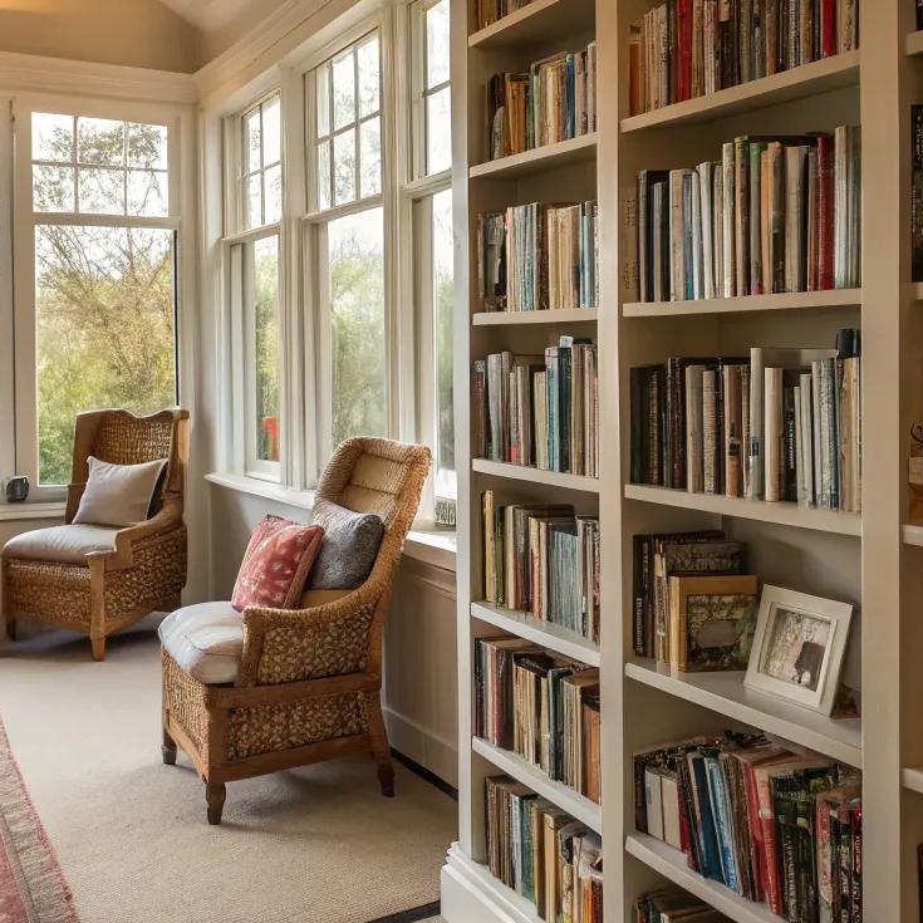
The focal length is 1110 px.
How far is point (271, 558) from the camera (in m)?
3.28
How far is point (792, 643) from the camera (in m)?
1.78
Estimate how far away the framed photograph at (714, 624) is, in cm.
191.9
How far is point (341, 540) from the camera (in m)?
3.29
